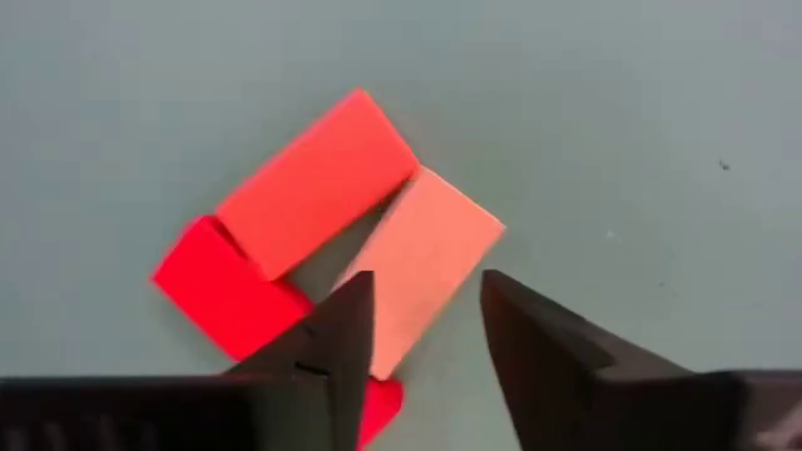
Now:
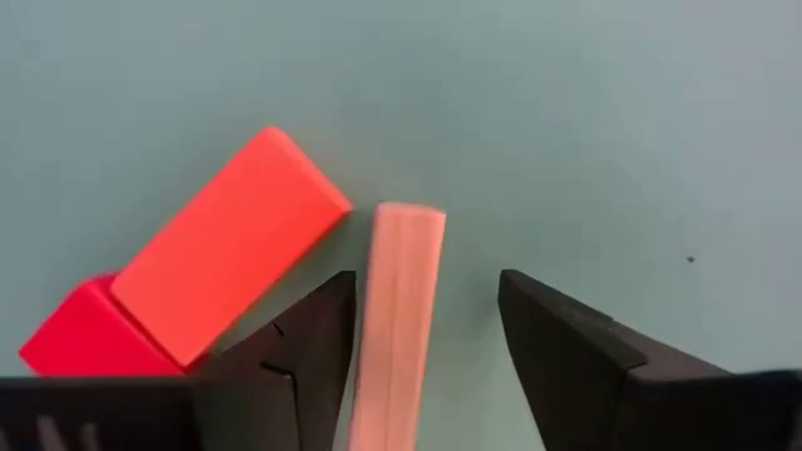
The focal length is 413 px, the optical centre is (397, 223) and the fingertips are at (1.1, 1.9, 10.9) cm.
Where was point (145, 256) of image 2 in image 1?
[249, 186]
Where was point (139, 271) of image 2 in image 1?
[242, 199]
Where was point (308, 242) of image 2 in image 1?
[384, 184]
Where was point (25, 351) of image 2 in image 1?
[158, 277]
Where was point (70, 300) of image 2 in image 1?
[189, 233]
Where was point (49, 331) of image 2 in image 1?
[174, 259]
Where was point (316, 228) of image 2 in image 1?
[391, 174]
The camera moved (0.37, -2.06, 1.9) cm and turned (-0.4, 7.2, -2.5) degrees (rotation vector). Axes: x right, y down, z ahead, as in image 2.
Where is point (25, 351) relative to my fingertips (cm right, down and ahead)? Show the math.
Same point in image 1: (158, 277)
Lens distortion: small
With the camera's turn undone = (158, 277) rotated by (0.4, -7.2, 2.5) degrees = (81, 266)
Disparity in y = 266 − 351 = -85 px
Pixels from centre = 266 − 223 = 43 px
Depth = (focal length × move down − pixels from centre × move ahead) / disparity = (413 × (-2.06) − 43 × 1.9) / (-85) = (-850.78 − 81.7) / (-85) = -932.48 / (-85) = 11.0 cm
Right of the camera = (x − centre x) × depth / focal length = (25 − 397) × 11.0 / 413 = -9.9 cm
Down from the camera = (y − centre y) × depth / focal length = (351 − 223) × 11.0 / 413 = 3.4 cm
From the fingertips = (right, down, depth) − fingertips = (-9.9, 3.4, 11.0) − (1.1, 1.9, 10.9) = (-11.0, 1.5, 0.1) cm
Between the fingers? no
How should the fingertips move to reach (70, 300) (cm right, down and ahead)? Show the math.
Same point in image 1: (189, 233)
Lens distortion: small
With the camera's turn undone = (189, 233) rotated by (0.4, -7.2, 2.5) degrees = (119, 220)
Disparity in y = 220 − 300 = -80 px
Pixels from centre = 220 − 223 = -3 px
Depth = (focal length × move down − pixels from centre × move ahead) / disparity = (413 × (-2.06) − (-3) × 1.9) / (-80) = (-850.78 − (-5.7)) / (-80) = -845.08 / (-80) = 10.6 cm
Right of the camera = (x − centre x) × depth / focal length = (70 − 397) × 10.6 / 413 = -8.4 cm
Down from the camera = (y − centre y) × depth / focal length = (300 − 223) × 10.6 / 413 = 2.0 cm
From the fingertips = (right, down, depth) − fingertips = (-8.4, 2.0, 10.6) − (1.1, 1.9, 10.9) = (-9.5, 0.1, -0.3) cm
Between the fingers? no
